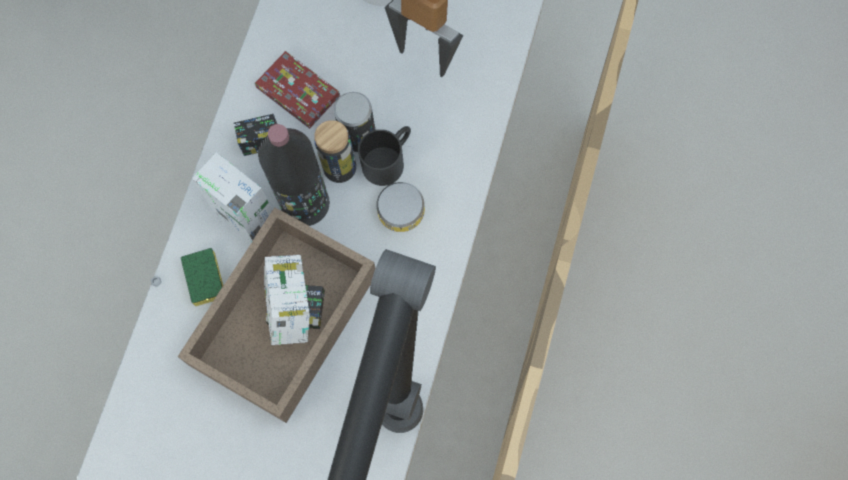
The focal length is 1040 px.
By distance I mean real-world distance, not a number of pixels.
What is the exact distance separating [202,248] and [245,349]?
0.203 m

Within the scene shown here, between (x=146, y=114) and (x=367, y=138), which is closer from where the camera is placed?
(x=367, y=138)

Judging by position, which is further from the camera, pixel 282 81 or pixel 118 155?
pixel 118 155

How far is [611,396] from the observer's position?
251.8 cm

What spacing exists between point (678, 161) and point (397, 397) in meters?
1.409

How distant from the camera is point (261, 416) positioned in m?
1.758

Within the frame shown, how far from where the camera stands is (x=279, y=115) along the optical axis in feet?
6.332

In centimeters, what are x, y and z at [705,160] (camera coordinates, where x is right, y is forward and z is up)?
(72.9, 270.0, 20.6)

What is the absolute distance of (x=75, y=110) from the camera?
279.4cm

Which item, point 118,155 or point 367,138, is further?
point 118,155

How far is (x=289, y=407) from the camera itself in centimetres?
171.5

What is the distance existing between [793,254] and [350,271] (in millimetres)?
1317

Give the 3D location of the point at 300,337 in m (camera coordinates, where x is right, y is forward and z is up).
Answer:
(-0.204, 1.722, -0.161)

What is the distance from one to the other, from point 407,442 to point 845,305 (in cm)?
136.6

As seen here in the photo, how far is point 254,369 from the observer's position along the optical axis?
1.781 meters

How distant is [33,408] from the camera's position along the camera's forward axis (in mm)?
2547

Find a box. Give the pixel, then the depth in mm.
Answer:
[253,132], 1856 mm

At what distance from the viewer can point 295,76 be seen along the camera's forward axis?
1.930 metres
